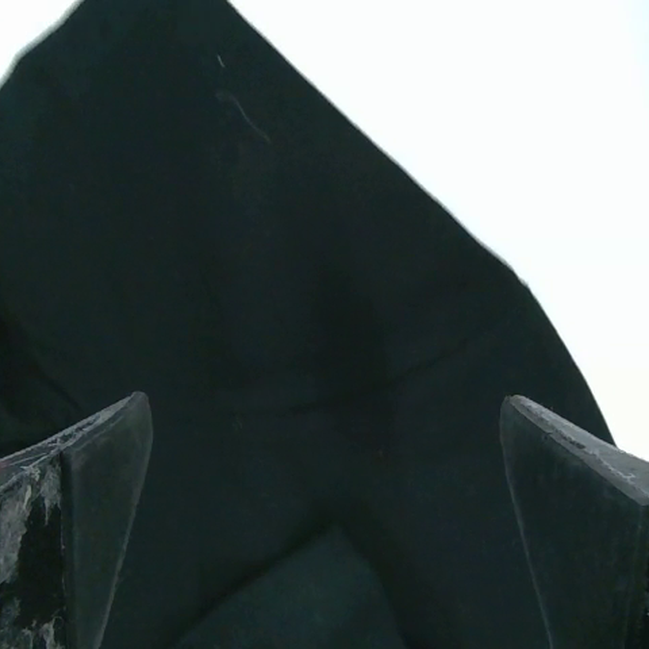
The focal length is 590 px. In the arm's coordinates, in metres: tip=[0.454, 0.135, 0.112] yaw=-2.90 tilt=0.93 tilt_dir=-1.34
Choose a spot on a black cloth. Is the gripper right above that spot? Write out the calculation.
Black cloth: pixel (165, 239)
Where the gripper would land: (325, 392)
Error right in the image ≈ -0.064 m
Error up in the image ≈ 0.061 m
Image right, in the arm's axes = (cos(yaw), sin(yaw)) = (cos(-2.90), sin(-2.90)) = (-0.971, -0.239)
Image up, in the arm's axes = (-sin(yaw), cos(yaw)) = (0.239, -0.971)
Move = error right × image right + error up × image up = -0.064 × (-0.971, -0.239) + 0.061 × (0.239, -0.971) = (0.077, -0.044) m
Target = tip + move = (0.454, 0.135) + (0.077, -0.044) = (0.531, 0.091) m
Length of the move = √(0.077² + (-0.044)²) = 0.089 m
Lined up (within 0.02 m)? 0.089 ≥ 0.02, so no
